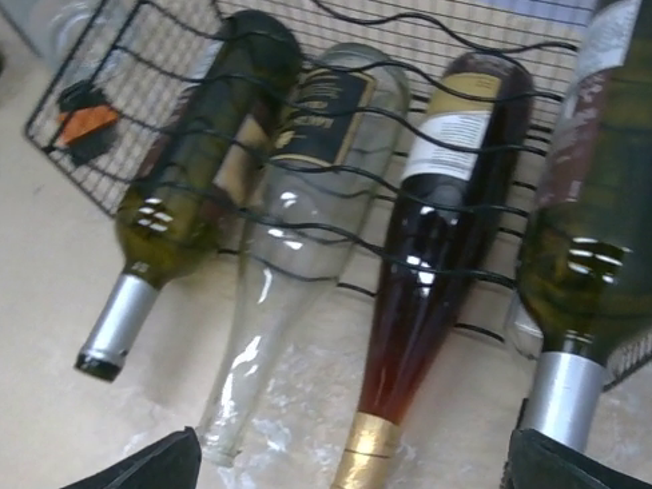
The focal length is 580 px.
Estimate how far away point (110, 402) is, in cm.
42.1
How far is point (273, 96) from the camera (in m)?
0.429
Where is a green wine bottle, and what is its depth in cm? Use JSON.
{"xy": [609, 231], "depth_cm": 24.9}
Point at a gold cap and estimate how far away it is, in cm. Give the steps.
Location: (374, 434)
Endpoints: (341, 460), (386, 476)
Apparent span = √((386 - 341)² + (476 - 460)²) = 48 px
True span ≈ 2.9 cm
Depth = focal length × true span / apparent span = 580 × 2.9 / 48 = 35.0 cm
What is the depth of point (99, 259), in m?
0.462
